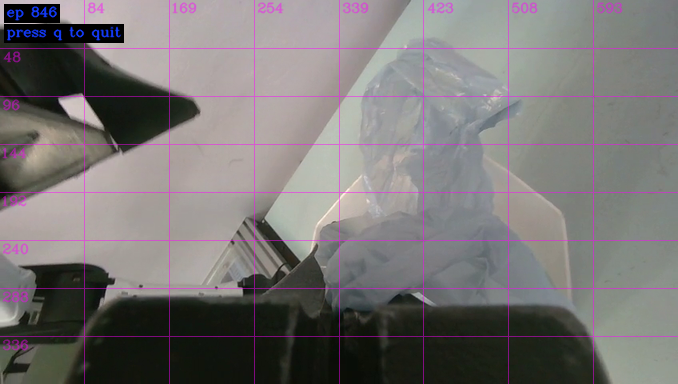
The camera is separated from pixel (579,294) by 42.6 cm.
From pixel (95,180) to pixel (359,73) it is 64.4 cm.
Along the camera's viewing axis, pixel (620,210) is 43.2 cm out.
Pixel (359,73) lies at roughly 90.2 cm from the camera.
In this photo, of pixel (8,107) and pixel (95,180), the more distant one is pixel (95,180).
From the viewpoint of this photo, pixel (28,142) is 16.7 cm away.
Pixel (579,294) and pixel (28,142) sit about 54.2 cm from each other.
